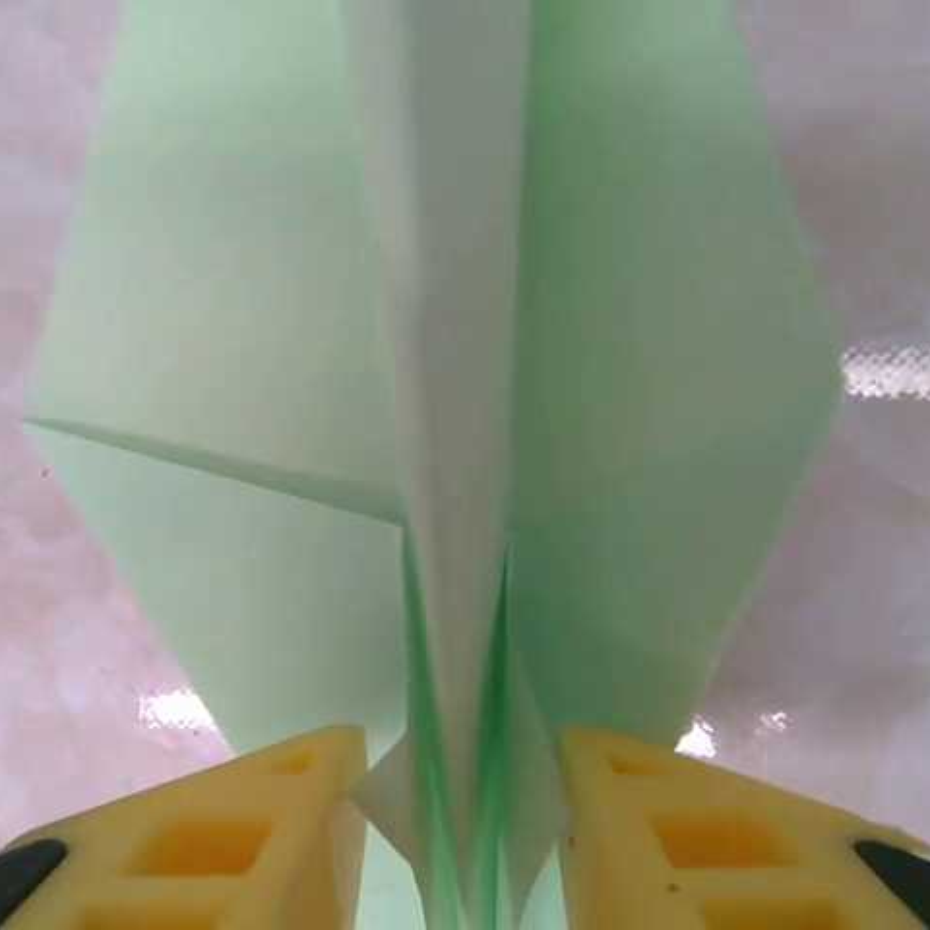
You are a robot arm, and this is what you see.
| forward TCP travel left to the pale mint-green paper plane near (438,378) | 1.4 inches |
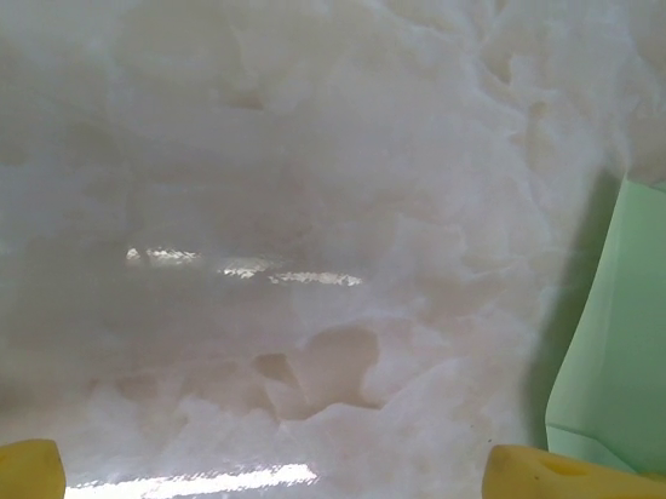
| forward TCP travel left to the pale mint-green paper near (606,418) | 3.1 inches |
